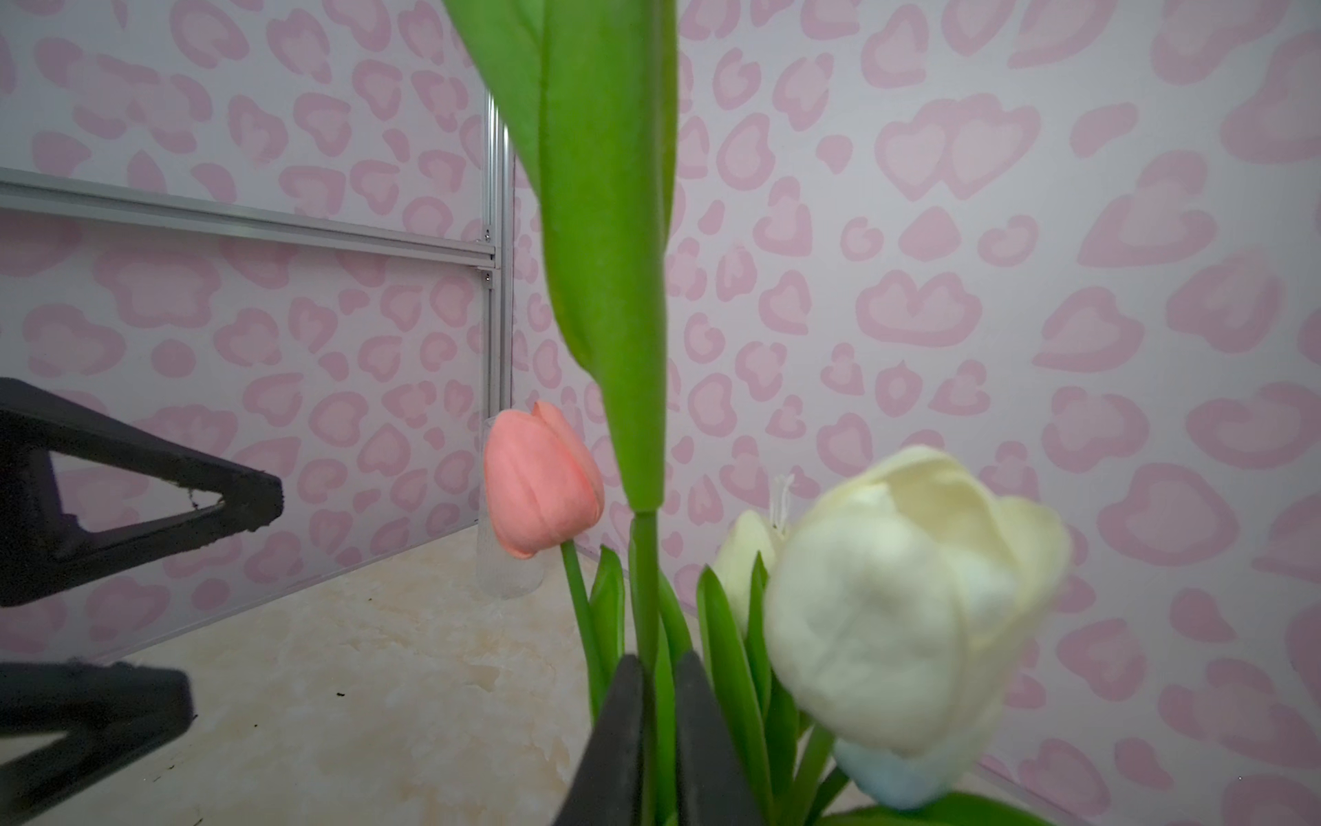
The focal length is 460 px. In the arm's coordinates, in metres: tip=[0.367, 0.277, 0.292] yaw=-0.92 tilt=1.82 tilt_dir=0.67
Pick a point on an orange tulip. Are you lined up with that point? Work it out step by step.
Orange tulip: at (543, 474)
Where the gripper would land if lowered vertically: (651, 679)
Error right in the picture ≈ -0.035 m
Error up in the picture ≈ 0.055 m
Picture right, in the arm's axes = (cos(yaw), sin(yaw)) = (cos(-0.92), sin(-0.92)) = (0.606, -0.796)
Picture up, in the arm's axes = (-sin(yaw), cos(yaw)) = (0.796, 0.606)
Move = error right × picture right + error up × picture up = -0.035 × (0.606, -0.796) + 0.055 × (0.796, 0.606) = (0.023, 0.061) m
Target = tip + move = (0.367, 0.277) + (0.023, 0.061) = (0.390, 0.338) m
Length of the move = √(0.023² + 0.061²) = 0.065 m
Lined up (within 0.02 m)? 0.065 ≥ 0.02, so no
